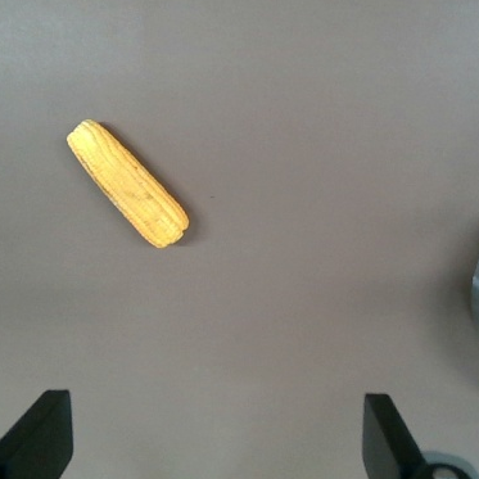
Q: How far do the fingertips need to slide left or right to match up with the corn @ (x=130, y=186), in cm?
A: Left: 11.2 centimetres
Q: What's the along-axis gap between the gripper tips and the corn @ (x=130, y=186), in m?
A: 0.351 metres
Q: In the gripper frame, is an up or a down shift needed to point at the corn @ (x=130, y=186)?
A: Up
